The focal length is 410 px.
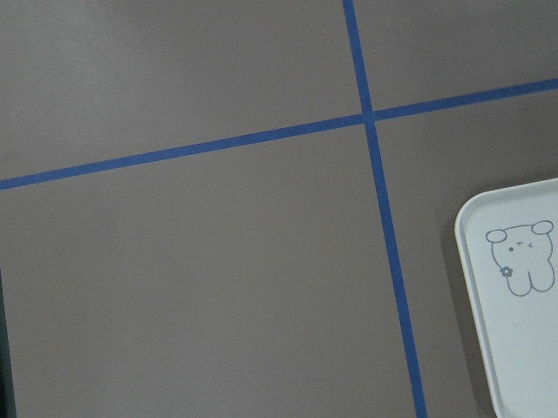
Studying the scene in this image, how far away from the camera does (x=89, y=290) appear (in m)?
0.410

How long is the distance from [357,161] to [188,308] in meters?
0.218

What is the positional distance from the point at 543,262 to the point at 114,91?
0.448 m

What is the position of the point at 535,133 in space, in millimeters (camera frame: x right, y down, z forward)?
(238, -72, 376)

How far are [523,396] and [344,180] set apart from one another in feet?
0.829

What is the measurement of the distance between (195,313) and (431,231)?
239 mm

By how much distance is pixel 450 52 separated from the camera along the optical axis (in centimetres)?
38.8

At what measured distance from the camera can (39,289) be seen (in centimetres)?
41.5

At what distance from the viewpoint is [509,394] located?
0.363m

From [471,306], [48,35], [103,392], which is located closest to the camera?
[471,306]

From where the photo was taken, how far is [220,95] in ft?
1.342

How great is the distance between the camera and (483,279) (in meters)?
0.371

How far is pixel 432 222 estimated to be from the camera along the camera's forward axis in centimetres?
38.0

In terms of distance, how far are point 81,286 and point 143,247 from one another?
7.6 centimetres

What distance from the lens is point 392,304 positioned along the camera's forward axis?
37.9 cm

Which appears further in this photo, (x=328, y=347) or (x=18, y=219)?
(x=18, y=219)

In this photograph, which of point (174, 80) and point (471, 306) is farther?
point (174, 80)

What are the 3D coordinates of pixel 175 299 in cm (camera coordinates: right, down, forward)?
(-10.2, 8.7, 40.1)

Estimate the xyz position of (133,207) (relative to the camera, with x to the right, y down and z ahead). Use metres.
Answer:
(-0.147, -0.004, 0.411)

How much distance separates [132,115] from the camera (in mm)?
417

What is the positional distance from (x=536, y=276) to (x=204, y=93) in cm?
36.0

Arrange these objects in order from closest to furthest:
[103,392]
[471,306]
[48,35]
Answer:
[471,306]
[103,392]
[48,35]

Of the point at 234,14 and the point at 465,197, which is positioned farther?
the point at 234,14
